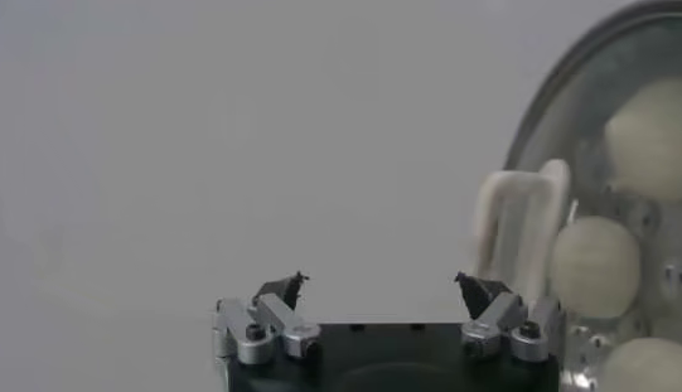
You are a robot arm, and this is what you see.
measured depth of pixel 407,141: 55.2 centimetres
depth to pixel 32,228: 50.5 centimetres
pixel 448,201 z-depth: 55.3 centimetres
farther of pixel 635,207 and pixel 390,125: pixel 390,125
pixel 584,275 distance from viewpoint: 29.4 centimetres
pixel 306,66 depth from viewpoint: 54.5 centimetres
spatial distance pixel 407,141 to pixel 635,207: 30.1 centimetres
